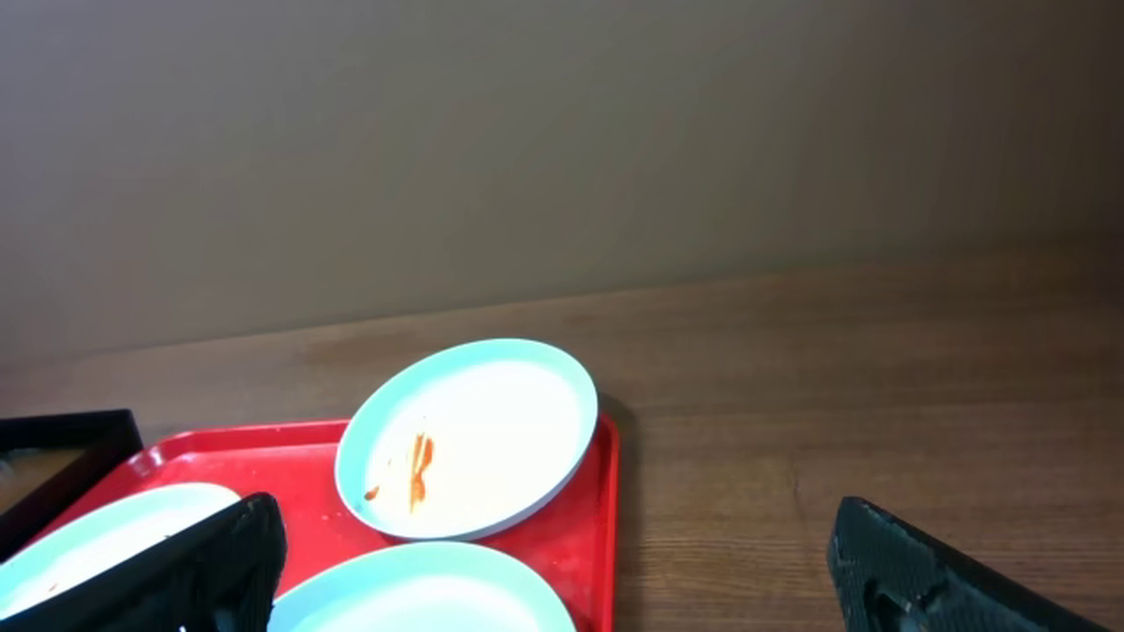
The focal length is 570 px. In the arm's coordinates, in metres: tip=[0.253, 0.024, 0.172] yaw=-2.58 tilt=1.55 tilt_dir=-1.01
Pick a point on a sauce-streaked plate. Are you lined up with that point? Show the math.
Sauce-streaked plate: at (118, 529)
Going straight down, the gripper lands: below the image
Gap right in the image ≈ -0.337 m
Gap up in the image ≈ 0.211 m
Image right, in the arm's axes = (cos(yaw), sin(yaw)) = (cos(-2.58), sin(-2.58)) = (-0.846, -0.533)
Image up, in the arm's axes = (-sin(yaw), cos(yaw)) = (0.533, -0.846)
Move = gap right * image right + gap up * image up = -0.337 * (-0.846, -0.533) + 0.211 * (0.533, -0.846) = (0.398, 0.001) m
Target = tip + move = (0.253, 0.024) + (0.398, 0.001) = (0.651, 0.025) m
Distance to move = sqrt(0.398^2 + 0.001^2) = 0.398 m
Lined up (within 0.02 m)? 0.398 >= 0.02, so no
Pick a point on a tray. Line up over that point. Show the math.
Tray: at (271, 459)
Going straight down, the gripper lands: below the image
Gap right in the image ≈ -0.264 m
Gap up in the image ≈ 0.282 m
Image right, in the arm's axes = (cos(yaw), sin(yaw)) = (cos(-2.58), sin(-2.58)) = (-0.846, -0.533)
Image up, in the arm's axes = (-sin(yaw), cos(yaw)) = (0.533, -0.846)
Move = gap right * image right + gap up * image up = -0.264 * (-0.846, -0.533) + 0.282 * (0.533, -0.846) = (0.374, -0.098) m
Target = tip + move = (0.253, 0.024) + (0.374, -0.098) = (0.627, -0.074) m
Distance to move = sqrt(0.374^2 + (-0.098)^2) = 0.387 m
Lined up already (within 0.02 m)? 0.387 >= 0.02, so no
